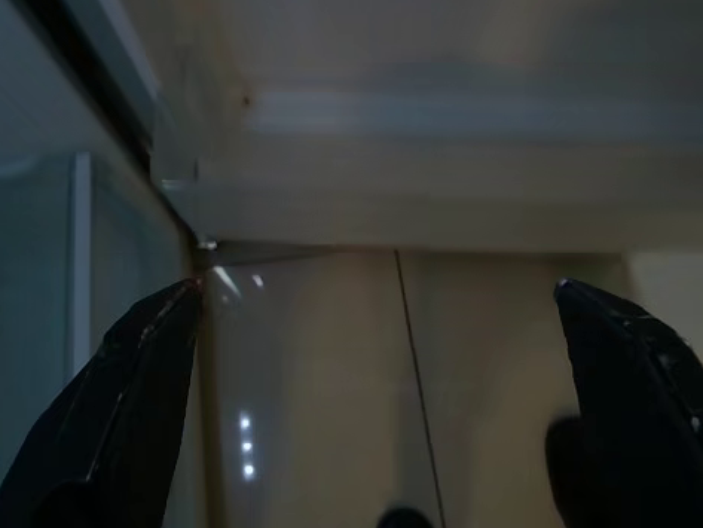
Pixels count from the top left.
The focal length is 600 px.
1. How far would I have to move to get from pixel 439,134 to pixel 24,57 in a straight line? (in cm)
about 27.0 cm
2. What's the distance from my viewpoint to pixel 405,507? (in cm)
about 65.3 cm
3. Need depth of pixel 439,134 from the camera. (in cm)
about 41.9 cm
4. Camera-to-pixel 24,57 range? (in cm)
about 33.8 cm
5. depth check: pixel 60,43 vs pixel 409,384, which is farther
pixel 409,384
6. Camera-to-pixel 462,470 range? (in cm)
about 66.3 cm
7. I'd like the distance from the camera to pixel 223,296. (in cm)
about 70.7 cm
